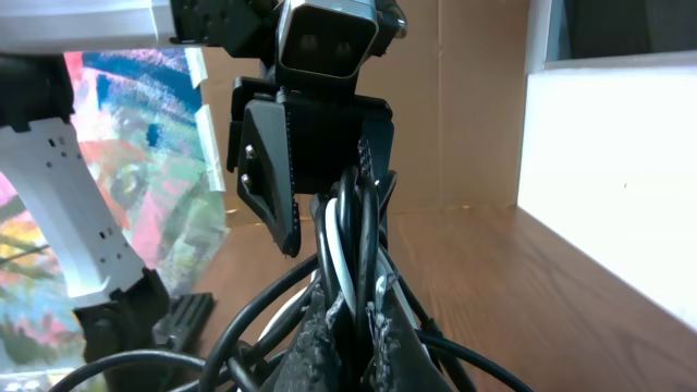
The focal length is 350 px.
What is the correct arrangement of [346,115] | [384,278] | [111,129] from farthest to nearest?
[111,129] > [346,115] > [384,278]

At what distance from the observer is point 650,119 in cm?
55.0

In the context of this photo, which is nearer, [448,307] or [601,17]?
[448,307]

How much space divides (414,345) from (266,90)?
182mm

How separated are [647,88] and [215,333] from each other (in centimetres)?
79.4

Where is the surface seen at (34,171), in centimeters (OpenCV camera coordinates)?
(-29.4, -2.1, 33.1)

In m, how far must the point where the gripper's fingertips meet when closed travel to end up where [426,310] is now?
0.534

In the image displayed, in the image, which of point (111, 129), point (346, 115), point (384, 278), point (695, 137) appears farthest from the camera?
point (111, 129)

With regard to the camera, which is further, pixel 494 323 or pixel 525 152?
pixel 525 152

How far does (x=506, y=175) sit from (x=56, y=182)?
3.135 feet

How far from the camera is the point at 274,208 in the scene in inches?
6.88

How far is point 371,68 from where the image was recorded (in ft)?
2.837

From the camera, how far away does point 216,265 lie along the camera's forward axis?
78.7 cm

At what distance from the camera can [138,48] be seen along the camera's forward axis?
0.280 metres

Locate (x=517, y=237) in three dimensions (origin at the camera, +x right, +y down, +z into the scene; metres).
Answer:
(0.395, 0.100, 0.805)

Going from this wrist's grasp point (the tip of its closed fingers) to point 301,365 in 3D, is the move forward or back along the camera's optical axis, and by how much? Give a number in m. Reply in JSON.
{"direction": "back", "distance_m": 0.033}

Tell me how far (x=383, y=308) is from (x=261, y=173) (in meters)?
0.136

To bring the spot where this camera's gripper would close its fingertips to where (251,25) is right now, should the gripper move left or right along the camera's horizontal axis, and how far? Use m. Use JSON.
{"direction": "left", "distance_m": 0.065}

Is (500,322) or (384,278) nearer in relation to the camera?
(384,278)

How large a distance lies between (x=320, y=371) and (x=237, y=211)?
97.8 centimetres

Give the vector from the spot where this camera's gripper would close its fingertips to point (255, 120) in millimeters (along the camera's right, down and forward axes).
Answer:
(-46, -73, 88)

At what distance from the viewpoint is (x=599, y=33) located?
0.709 metres

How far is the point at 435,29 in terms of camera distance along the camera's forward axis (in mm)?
839

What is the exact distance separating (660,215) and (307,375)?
69.1 centimetres

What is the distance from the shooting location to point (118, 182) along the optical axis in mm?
962

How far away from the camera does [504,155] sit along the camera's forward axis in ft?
3.097

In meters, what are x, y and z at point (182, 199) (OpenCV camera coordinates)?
(-0.454, 0.016, 0.984)
